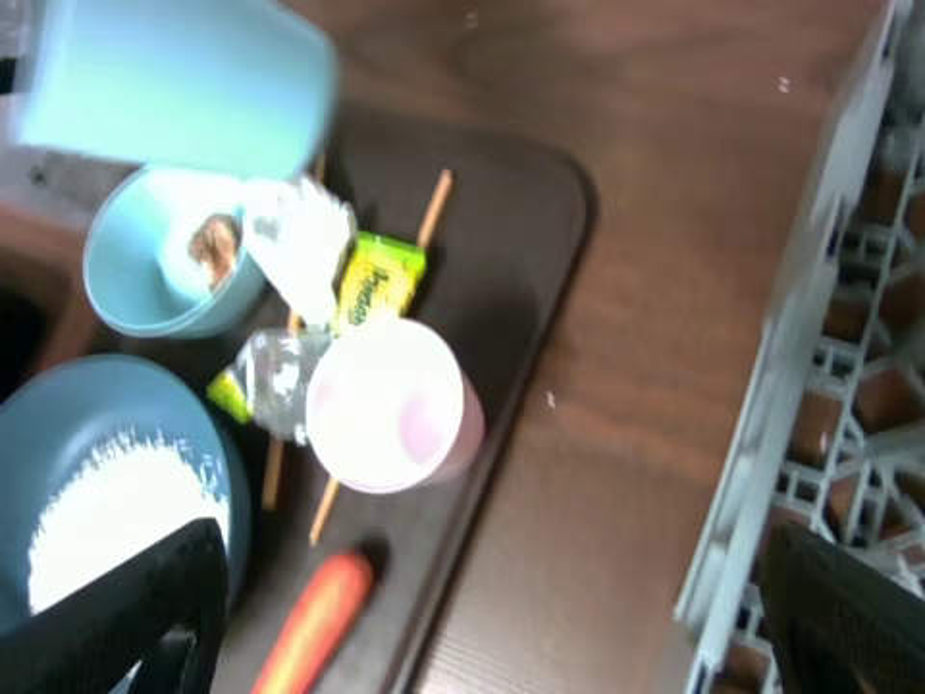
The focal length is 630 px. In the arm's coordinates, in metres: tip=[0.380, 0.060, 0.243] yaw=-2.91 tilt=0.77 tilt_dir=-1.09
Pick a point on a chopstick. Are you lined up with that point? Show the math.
Chopstick: pixel (446, 174)
Going straight down, the gripper lands at: (613, 557)
Offset right in the image ≈ -0.097 m
Offset up in the image ≈ 0.235 m
Image right, in the arm's axes = (cos(yaw), sin(yaw)) = (cos(-2.91), sin(-2.91)) = (-0.973, -0.230)
Image up, in the arm's axes = (-sin(yaw), cos(yaw)) = (0.230, -0.973)
Move = offset right × image right + offset up × image up = -0.097 × (-0.973, -0.230) + 0.235 × (0.230, -0.973) = (0.148, -0.206) m
Goal = tip + move = (0.380, 0.060) + (0.148, -0.206) = (0.528, -0.146) m
Length of the move = √(0.148² + (-0.206)²) = 0.254 m
Lined up (within 0.02 m)? 0.254 ≥ 0.02, so no
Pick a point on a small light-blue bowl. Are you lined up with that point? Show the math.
Small light-blue bowl: pixel (151, 297)
Going straight down, the gripper lands at: (613, 557)
Offset right in the image ≈ -0.306 m
Offset up in the image ≈ 0.166 m
Image right, in the arm's axes = (cos(yaw), sin(yaw)) = (cos(-2.91), sin(-2.91)) = (-0.973, -0.230)
Image up, in the arm's axes = (-sin(yaw), cos(yaw)) = (0.230, -0.973)
Move = offset right × image right + offset up × image up = -0.306 × (-0.973, -0.230) + 0.166 × (0.230, -0.973) = (0.336, -0.091) m
Goal = tip + move = (0.380, 0.060) + (0.336, -0.091) = (0.716, -0.031) m
Length of the move = √(0.336² + (-0.091)²) = 0.348 m
Lined up (within 0.02 m)? 0.348 ≥ 0.02, so no
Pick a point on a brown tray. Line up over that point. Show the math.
Brown tray: pixel (515, 222)
Going straight down, the gripper lands at: (613, 557)
Offset right in the image ≈ -0.052 m
Offset up in the image ≈ 0.198 m
Image right, in the arm's axes = (cos(yaw), sin(yaw)) = (cos(-2.91), sin(-2.91)) = (-0.973, -0.230)
Image up, in the arm's axes = (-sin(yaw), cos(yaw)) = (0.230, -0.973)
Move = offset right × image right + offset up × image up = -0.052 × (-0.973, -0.230) + 0.198 × (0.230, -0.973) = (0.096, -0.181) m
Goal = tip + move = (0.380, 0.060) + (0.096, -0.181) = (0.476, -0.121) m
Length of the move = √(0.096² + (-0.181)²) = 0.205 m
Lined up before the move (within 0.02 m)? 0.205 ≥ 0.02, so no
